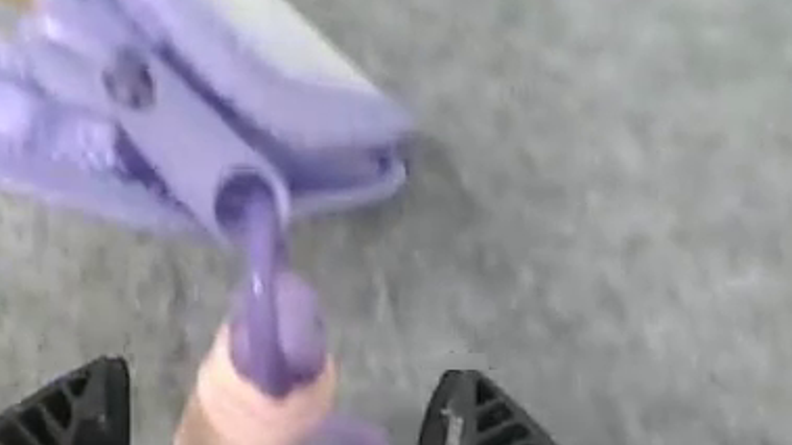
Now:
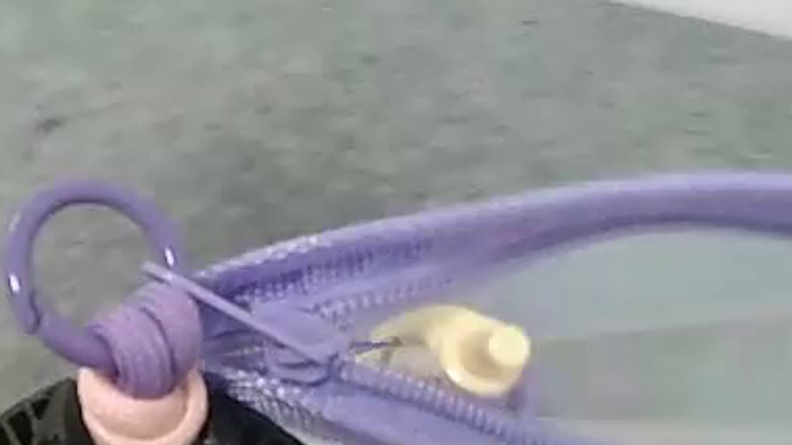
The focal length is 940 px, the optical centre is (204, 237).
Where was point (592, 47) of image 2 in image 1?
out of view
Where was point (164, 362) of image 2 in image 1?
moved
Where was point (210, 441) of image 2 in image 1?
on the gripper
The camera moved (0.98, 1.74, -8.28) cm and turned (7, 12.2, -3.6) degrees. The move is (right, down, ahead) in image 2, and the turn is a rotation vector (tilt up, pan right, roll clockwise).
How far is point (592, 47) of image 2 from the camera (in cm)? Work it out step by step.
Match in image 1: out of view, so can't triangulate
Estimated depth ≈ 41.5 cm
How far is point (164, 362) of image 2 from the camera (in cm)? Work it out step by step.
Match in image 1: it moved, so can't triangulate
Estimated depth ≈ 11.7 cm
